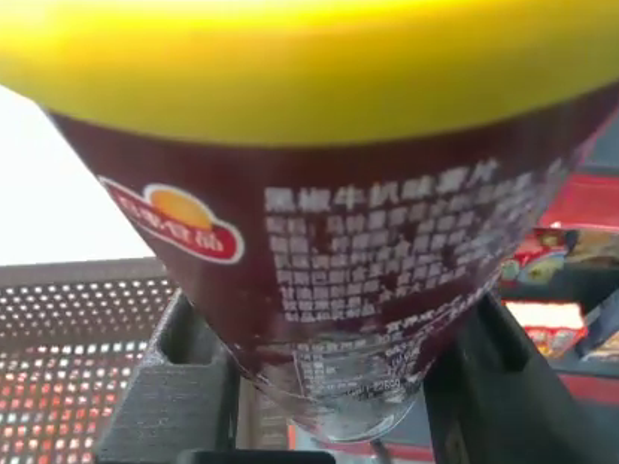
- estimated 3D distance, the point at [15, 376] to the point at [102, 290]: 109mm
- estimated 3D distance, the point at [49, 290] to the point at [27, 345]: 68mm
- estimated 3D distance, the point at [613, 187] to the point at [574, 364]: 469mm
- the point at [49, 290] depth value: 366mm
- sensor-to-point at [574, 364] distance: 718mm
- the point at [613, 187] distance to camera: 345mm
